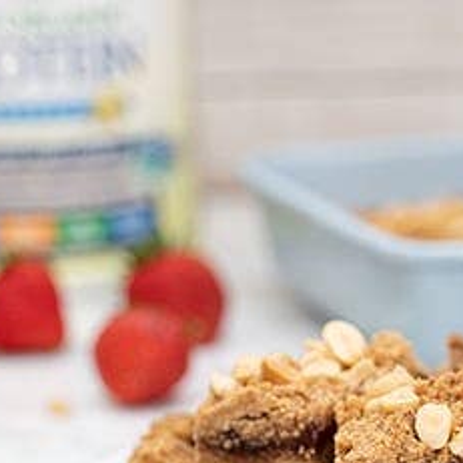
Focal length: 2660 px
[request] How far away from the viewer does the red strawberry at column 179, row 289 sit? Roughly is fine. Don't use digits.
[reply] Thirty-eight inches.
